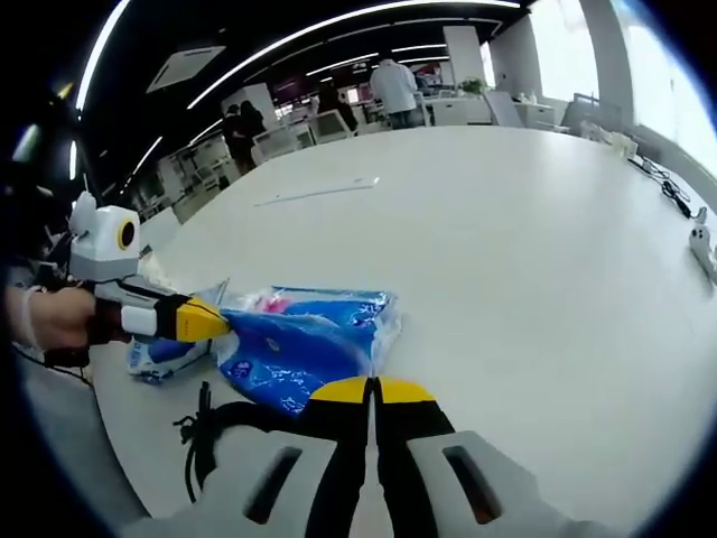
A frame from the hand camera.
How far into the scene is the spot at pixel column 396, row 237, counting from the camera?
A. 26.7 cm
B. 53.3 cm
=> A
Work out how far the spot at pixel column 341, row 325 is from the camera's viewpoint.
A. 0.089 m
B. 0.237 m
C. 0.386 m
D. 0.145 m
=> D
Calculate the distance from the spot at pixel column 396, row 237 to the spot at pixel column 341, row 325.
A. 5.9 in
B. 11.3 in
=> A
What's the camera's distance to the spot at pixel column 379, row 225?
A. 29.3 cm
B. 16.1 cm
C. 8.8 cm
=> A
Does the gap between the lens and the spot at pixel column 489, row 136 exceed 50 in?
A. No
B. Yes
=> A
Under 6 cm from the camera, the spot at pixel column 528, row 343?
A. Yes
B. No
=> B
